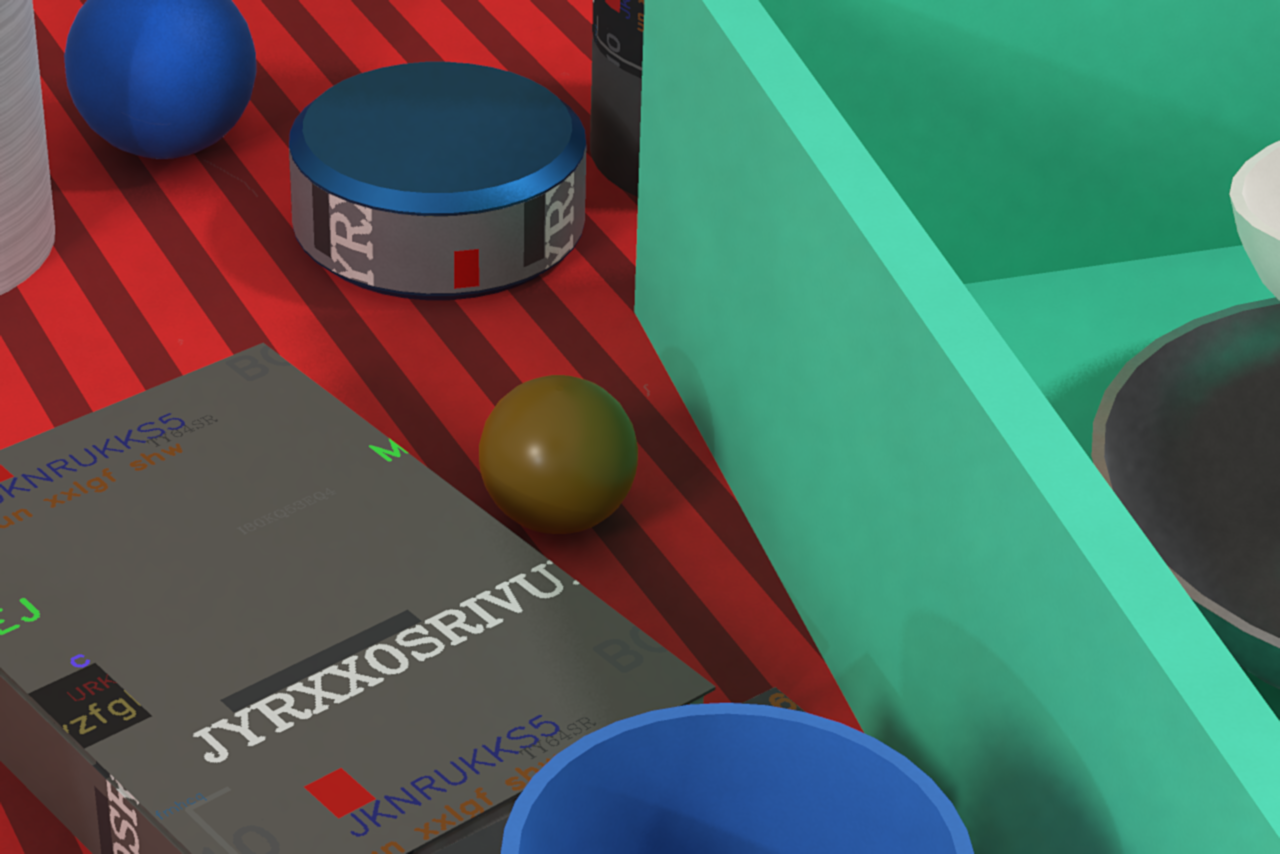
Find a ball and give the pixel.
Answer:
(558, 454)

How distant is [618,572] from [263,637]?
0.350 feet

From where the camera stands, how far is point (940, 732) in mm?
630

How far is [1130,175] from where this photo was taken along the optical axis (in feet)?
2.73

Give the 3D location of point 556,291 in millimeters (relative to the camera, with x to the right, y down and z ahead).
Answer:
(-24, -38, 833)

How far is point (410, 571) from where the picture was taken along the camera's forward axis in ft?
2.22

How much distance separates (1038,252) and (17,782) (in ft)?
1.10

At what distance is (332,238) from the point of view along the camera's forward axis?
823 mm

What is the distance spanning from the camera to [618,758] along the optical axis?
0.53m

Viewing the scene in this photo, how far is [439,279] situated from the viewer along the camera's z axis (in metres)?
0.82

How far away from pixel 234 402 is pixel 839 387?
0.16m

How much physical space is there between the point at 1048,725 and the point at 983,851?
5.5 cm

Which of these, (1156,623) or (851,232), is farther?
(851,232)

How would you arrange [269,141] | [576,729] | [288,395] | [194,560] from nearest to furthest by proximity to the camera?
[576,729], [194,560], [288,395], [269,141]

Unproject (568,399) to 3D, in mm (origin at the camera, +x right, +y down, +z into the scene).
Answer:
(-18, -7, 720)

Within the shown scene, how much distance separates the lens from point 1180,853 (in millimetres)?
518

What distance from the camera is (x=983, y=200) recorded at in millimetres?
822

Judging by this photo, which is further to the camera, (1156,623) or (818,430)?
(818,430)
